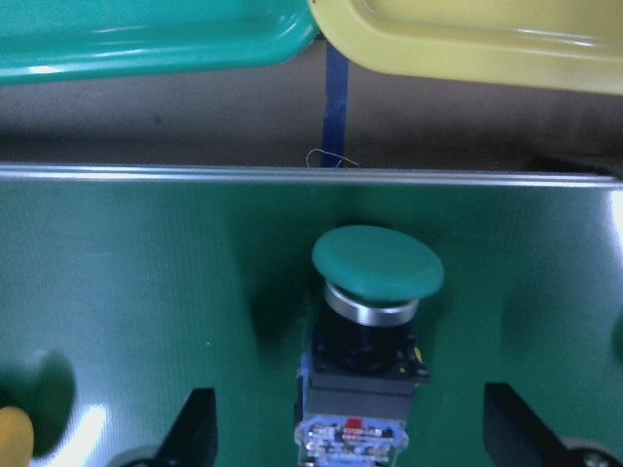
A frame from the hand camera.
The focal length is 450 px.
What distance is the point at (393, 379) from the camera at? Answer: About 0.139 m.
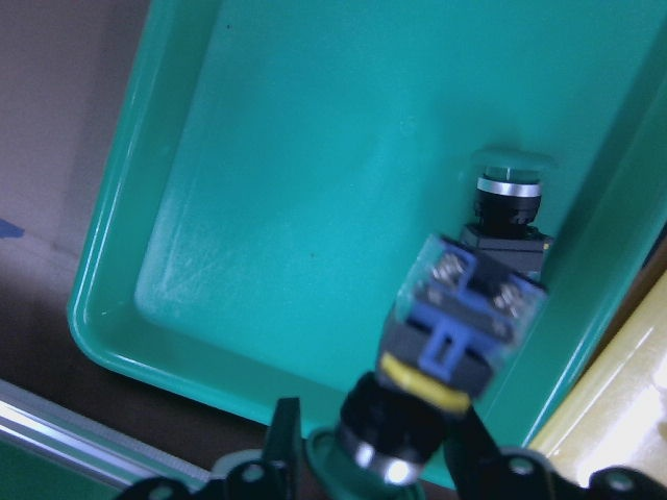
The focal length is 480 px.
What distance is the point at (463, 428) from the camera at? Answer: About 0.134 m.
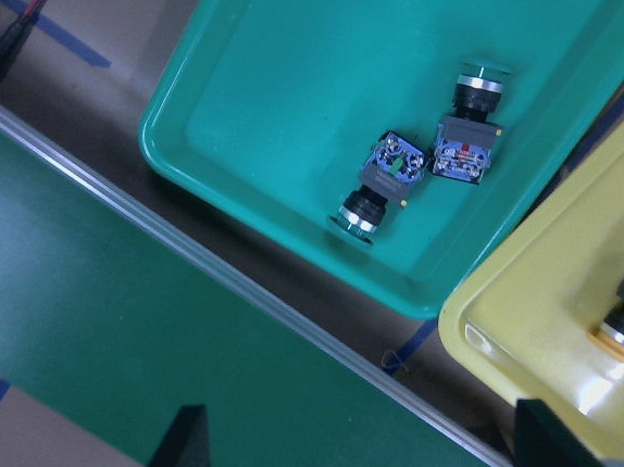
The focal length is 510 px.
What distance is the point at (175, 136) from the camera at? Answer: About 0.350 m.
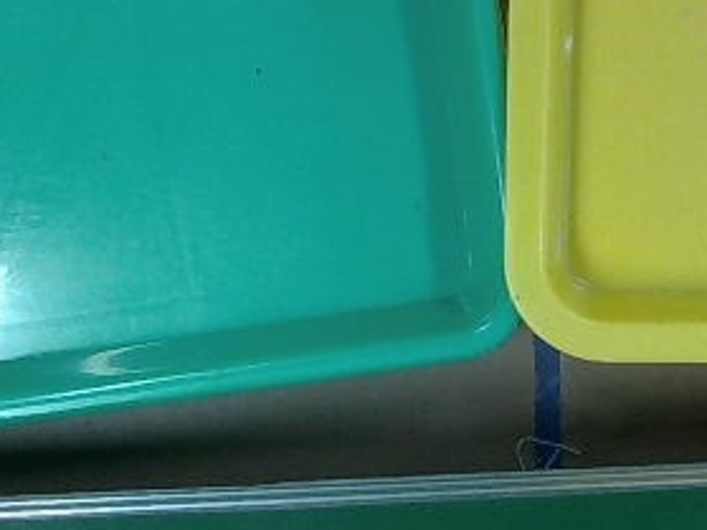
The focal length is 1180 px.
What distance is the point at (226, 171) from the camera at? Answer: About 0.439 m.
